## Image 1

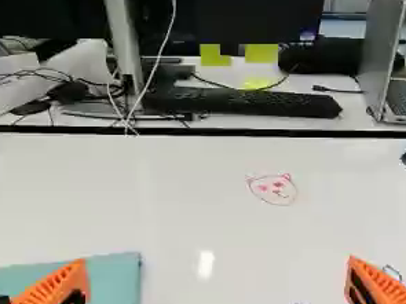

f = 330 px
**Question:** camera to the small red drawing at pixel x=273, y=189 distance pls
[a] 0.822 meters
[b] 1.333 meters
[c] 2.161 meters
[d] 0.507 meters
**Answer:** [d]

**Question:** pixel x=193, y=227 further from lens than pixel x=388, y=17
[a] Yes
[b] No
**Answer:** [b]

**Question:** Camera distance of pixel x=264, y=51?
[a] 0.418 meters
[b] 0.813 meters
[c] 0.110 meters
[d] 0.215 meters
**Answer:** [b]

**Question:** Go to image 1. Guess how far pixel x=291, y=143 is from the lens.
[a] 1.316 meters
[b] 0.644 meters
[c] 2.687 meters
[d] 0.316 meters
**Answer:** [b]

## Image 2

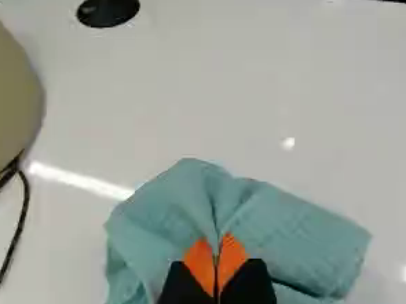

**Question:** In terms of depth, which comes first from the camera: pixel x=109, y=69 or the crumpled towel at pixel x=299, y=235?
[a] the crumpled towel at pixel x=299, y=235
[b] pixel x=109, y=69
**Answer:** [a]

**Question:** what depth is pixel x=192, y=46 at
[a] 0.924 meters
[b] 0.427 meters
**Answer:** [b]

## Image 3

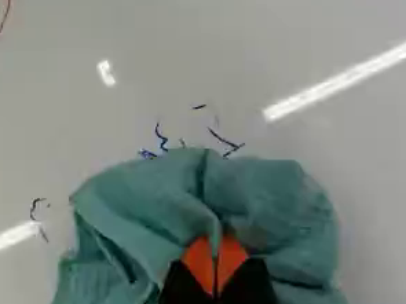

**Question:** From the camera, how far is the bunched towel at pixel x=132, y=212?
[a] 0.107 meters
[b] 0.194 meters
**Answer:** [b]

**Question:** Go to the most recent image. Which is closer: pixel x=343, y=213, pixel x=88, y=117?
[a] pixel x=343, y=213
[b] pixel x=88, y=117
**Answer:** [a]

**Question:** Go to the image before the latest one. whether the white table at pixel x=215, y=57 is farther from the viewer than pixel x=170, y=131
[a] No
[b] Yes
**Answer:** [b]

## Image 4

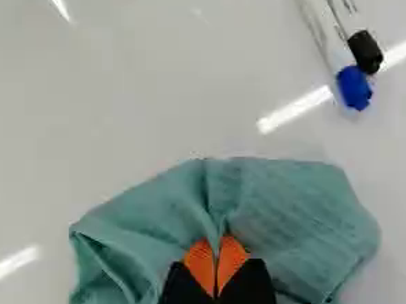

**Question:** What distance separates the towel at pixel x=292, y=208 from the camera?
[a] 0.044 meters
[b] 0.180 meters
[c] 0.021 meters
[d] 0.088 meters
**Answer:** [b]

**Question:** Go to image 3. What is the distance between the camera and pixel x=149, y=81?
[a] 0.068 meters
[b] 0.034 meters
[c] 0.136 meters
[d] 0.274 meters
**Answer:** [d]

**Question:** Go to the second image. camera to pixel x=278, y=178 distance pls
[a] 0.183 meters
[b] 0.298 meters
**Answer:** [b]

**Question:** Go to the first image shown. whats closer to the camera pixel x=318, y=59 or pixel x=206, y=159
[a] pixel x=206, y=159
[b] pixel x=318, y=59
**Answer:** [a]

